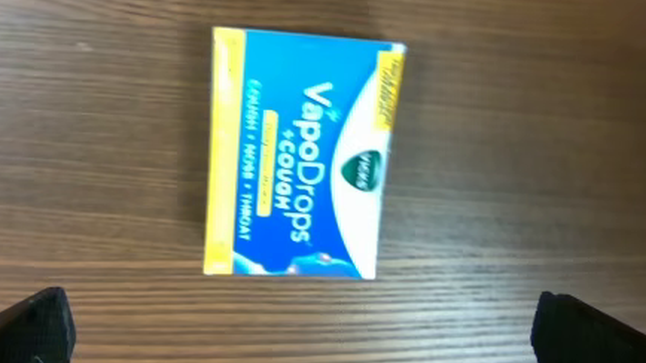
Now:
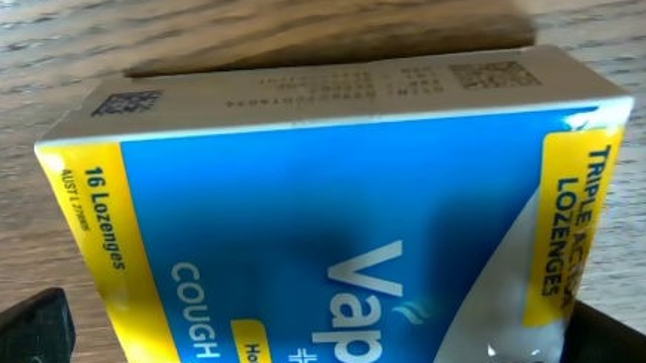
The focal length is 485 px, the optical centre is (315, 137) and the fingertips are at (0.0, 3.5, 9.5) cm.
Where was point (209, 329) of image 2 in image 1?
[255, 113]
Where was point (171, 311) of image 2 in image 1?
[243, 102]
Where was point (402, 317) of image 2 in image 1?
[329, 118]
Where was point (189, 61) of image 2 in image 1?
[262, 21]
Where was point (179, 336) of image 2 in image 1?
[242, 116]
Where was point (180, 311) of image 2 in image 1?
[247, 103]
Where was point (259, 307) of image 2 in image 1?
[277, 105]
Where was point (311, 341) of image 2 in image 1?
[292, 125]
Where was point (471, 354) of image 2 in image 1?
[351, 141]
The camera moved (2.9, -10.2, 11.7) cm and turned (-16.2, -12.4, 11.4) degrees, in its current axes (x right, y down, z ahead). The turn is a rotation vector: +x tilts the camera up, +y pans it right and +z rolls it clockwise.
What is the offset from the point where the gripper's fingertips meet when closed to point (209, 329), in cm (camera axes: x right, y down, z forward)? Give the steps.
Same point in image 1: (255, 113)
Lens distortion: small
Without the rotation = (255, 113) rotated by (16.2, 12.4, -11.4) degrees = (342, -27)
Disparity in y = -27 - 329 = -356 px
Pixels from centre = -27 - 137 = -164 px
Depth = (focal length * move down - pixels from centre * move ahead) / disparity = (485 * (-10.2) - (-164) * 11.7) / (-356) = (-4947 - (-1918.8)) / (-356) = -3028.2 / (-356) = 8.5 cm
Right of the camera = (x - centre x) * depth / focal length = (209 - 315) * 8.5 / 485 = -1.9 cm
Down from the camera = (y - centre y) * depth / focal length = (329 - 137) * 8.5 / 485 = 3.4 cm
Offset = (right, down, depth) - fingertips = (-1.9, 3.4, 8.5) - (0.0, 3.5, 9.5) = (-1.9, -0.1, -1.0) cm
Between the fingers? yes
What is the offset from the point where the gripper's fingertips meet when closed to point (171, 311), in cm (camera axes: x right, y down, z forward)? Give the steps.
Same point in image 1: (243, 102)
Lens distortion: small
Without the rotation = (243, 102) rotated by (16.2, 12.4, -11.4) degrees = (327, -36)
Disparity in y = -36 - 311 = -347 px
Pixels from centre = -36 - 137 = -173 px
Depth = (focal length * move down - pixels from centre * move ahead) / disparity = (485 * (-10.2) - (-173) * 11.7) / (-347) = (-4947 - (-2024.1)) / (-347) = -2922.9 / (-347) = 8.4 cm
Right of the camera = (x - centre x) * depth / focal length = (171 - 315) * 8.4 / 485 = -2.5 cm
Down from the camera = (y - centre y) * depth / focal length = (311 - 137) * 8.4 / 485 = 3.0 cm
Offset = (right, down, depth) - fingertips = (-2.5, 3.0, 8.4) - (0.0, 3.5, 9.5) = (-2.5, -0.5, -1.1) cm
Between the fingers? maybe
